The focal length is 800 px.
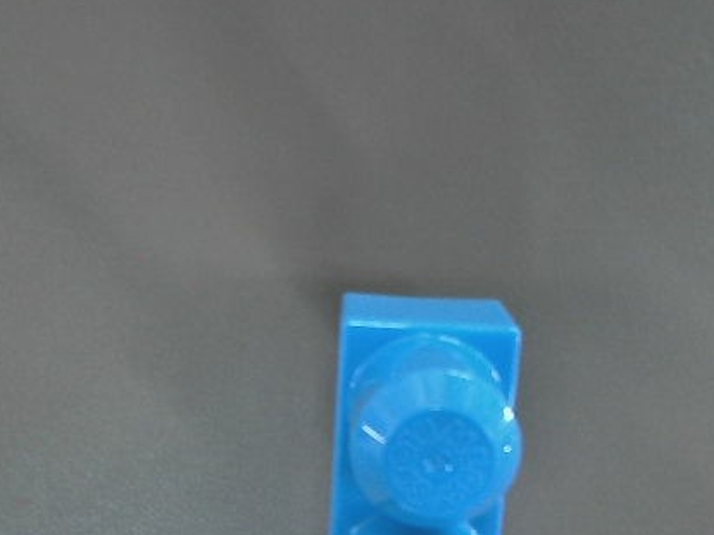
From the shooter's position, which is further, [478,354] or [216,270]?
[216,270]

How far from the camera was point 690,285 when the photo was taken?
0.18m

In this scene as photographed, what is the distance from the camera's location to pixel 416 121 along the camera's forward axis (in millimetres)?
162

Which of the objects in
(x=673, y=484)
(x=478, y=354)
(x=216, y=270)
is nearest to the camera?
(x=478, y=354)

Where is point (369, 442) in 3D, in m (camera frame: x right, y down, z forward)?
(0.002, 0.027, 0.124)

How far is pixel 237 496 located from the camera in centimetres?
17.9

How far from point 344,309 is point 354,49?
0.05 metres

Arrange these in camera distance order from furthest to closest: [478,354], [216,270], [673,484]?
[673,484], [216,270], [478,354]

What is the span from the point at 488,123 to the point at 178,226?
67 mm

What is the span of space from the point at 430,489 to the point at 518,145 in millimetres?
75

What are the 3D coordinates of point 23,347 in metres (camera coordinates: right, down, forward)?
(-0.069, 0.017, 0.167)

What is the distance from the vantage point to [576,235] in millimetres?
171

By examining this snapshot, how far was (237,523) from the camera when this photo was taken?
18.1cm

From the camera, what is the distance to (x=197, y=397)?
173 millimetres

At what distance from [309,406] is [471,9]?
0.293ft

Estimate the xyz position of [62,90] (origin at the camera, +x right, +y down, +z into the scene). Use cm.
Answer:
(-5.7, -3.4, 15.5)

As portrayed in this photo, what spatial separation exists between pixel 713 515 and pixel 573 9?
0.12 m

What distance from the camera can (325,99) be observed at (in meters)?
0.16

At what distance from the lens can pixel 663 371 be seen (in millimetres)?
181

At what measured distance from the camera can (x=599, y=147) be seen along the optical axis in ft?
0.55

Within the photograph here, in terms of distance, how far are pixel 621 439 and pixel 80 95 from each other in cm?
13.8

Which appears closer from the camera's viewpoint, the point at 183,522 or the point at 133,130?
the point at 133,130
